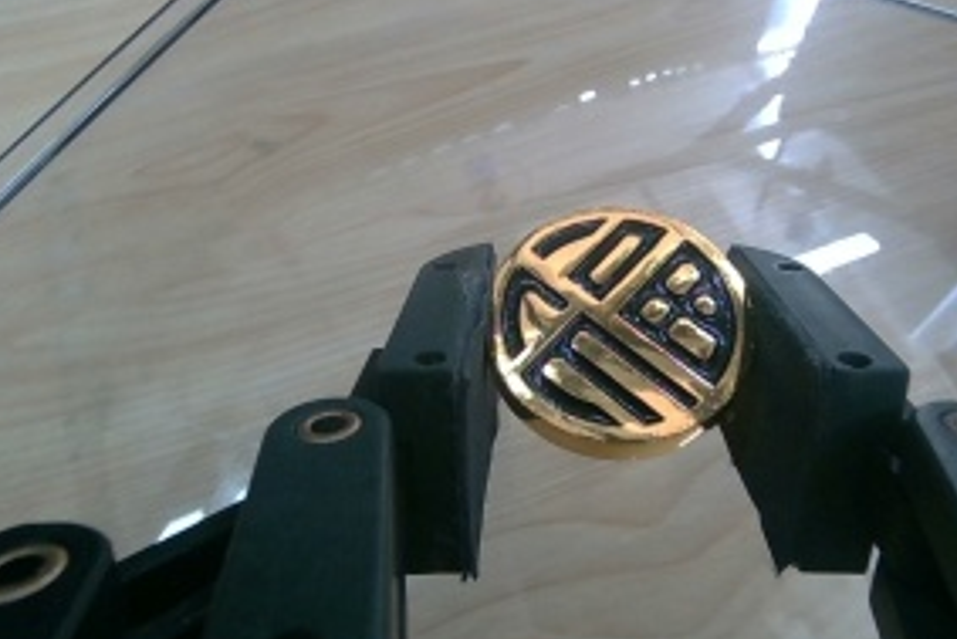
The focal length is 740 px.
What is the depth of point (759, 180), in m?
0.23
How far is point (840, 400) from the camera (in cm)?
7.3
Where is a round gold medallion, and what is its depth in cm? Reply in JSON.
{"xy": [617, 295], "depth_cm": 9.5}
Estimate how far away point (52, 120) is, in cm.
24.1
